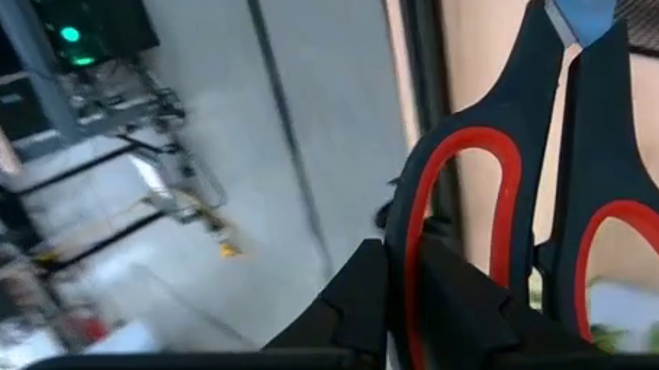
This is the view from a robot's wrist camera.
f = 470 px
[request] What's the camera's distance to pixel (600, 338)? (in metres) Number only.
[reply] 0.23
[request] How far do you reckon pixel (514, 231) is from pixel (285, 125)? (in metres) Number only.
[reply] 1.96
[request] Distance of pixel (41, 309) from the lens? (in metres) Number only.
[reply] 2.73
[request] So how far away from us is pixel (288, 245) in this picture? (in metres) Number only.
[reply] 2.54
